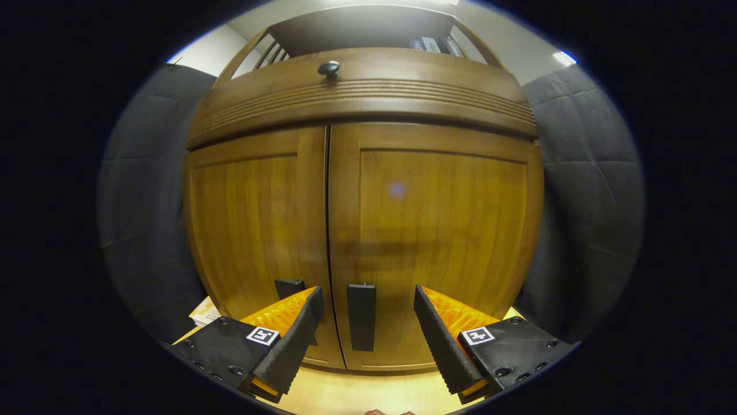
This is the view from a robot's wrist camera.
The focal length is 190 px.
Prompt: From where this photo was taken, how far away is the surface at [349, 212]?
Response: 18.3 centimeters

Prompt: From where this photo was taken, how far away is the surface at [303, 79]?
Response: 16.2 centimeters

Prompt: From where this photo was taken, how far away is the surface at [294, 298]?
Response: 11.9 centimeters

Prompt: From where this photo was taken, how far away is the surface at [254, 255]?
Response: 19.6 centimeters

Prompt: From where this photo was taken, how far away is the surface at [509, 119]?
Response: 14.9 centimeters

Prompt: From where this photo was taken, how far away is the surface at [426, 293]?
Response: 12.8 centimeters

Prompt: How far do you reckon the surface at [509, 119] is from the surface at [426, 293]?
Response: 23.9 centimeters

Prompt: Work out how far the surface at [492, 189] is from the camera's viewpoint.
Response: 16.9 centimeters

